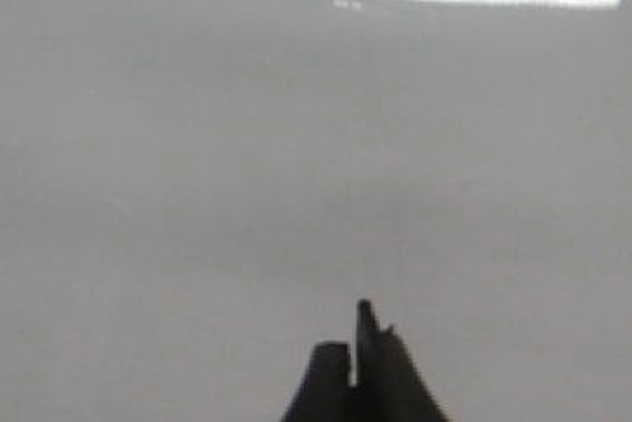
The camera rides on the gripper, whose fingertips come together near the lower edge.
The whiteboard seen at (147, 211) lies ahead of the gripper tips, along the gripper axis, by 9.5 inches.
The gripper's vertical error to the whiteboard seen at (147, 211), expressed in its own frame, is 3.0 inches down.
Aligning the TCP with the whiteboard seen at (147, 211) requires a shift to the left.
